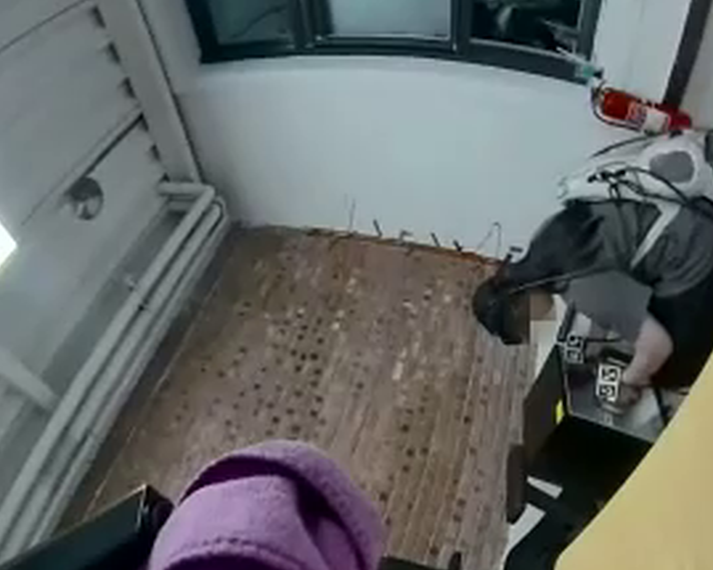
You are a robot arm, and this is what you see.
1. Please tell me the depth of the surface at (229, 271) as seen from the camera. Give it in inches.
106.5 in
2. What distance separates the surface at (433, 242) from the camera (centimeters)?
230.9 cm
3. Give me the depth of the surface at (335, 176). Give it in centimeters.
266.2 cm
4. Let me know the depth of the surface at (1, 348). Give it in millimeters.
1265 mm
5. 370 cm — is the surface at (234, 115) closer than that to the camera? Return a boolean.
true
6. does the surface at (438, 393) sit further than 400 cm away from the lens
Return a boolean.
false
